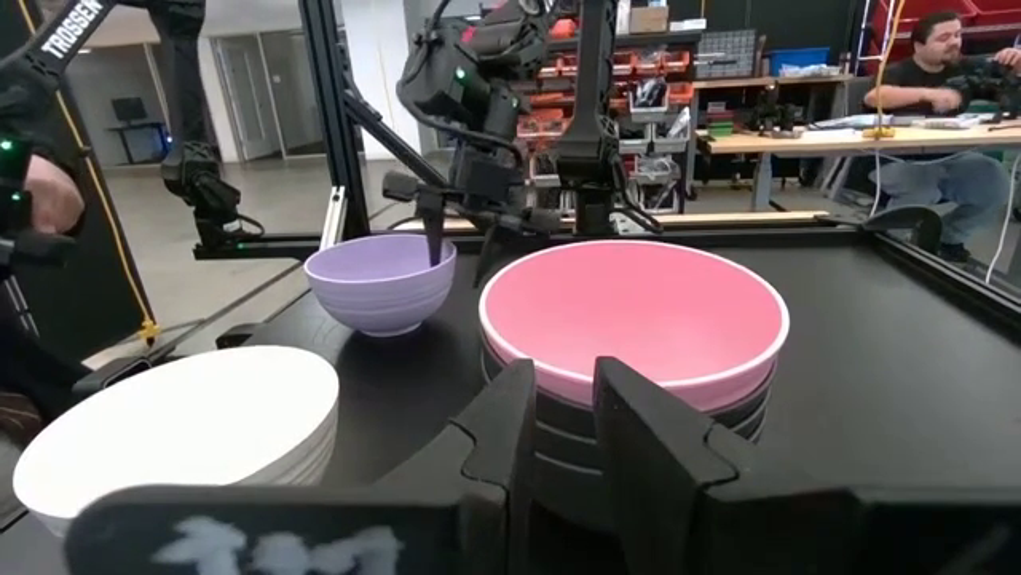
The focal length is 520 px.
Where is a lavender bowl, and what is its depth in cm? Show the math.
Location: (380, 289)
Edge pixels: (310, 285), (450, 285)
Apparent size = 450 - 310 = 140 px
Actual size ≈ 12.7 cm
Distance from the camera = focal length × actual size / apparent size = 520 × 12.7 / 140 = 47.2 cm
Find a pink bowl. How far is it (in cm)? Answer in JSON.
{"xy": [658, 304], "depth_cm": 31.5}
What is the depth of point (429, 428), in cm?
37.2
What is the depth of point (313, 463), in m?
0.263
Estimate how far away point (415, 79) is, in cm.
46.1
